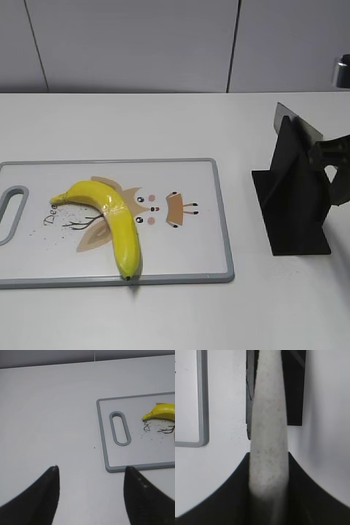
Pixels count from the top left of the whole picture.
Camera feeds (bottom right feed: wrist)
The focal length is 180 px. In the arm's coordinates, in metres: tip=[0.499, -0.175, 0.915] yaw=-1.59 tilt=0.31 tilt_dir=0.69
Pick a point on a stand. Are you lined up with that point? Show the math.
Stand: at (295, 390)
Where the gripper would land: (268, 468)
Error right in the image ~ 0.011 m
Error up in the image ~ 0.054 m
Image right, in the arm's axes = (cos(yaw), sin(yaw)) = (cos(-1.59), sin(-1.59)) = (-0.019, -1.000)
Image up, in the arm's axes = (-sin(yaw), cos(yaw)) = (1.000, -0.019)
Move = error right * image right + error up * image up = 0.011 * (-0.019, -1.000) + 0.054 * (1.000, -0.019) = (0.054, -0.012) m
New position = tip + move = (0.499, -0.175) + (0.054, -0.012) = (0.553, -0.187) m
Length of the move = sqrt(0.054**2 + (-0.012)**2) = 0.055 m
Lined up (within 0.02 m)? 0.055 >= 0.02, so no
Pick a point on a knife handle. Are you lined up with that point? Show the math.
Knife handle: at (268, 441)
Where the gripper would land: (268, 468)
Error right in the image ~ 0.005 m
Error up in the image ~ 0.026 m
Image right, in the arm's axes = (cos(yaw), sin(yaw)) = (cos(-1.59), sin(-1.59)) = (-0.019, -1.000)
Image up, in the arm's axes = (-sin(yaw), cos(yaw)) = (1.000, -0.019)
Move = error right * image right + error up * image up = 0.005 * (-0.019, -1.000) + 0.026 * (1.000, -0.019) = (0.026, -0.005) m
New position = tip + move = (0.499, -0.175) + (0.026, -0.005) = (0.525, -0.180) m
Length of the move = sqrt(0.026**2 + (-0.005)**2) = 0.026 m
Lined up (within 0.02 m)? 0.026 >= 0.02, so no
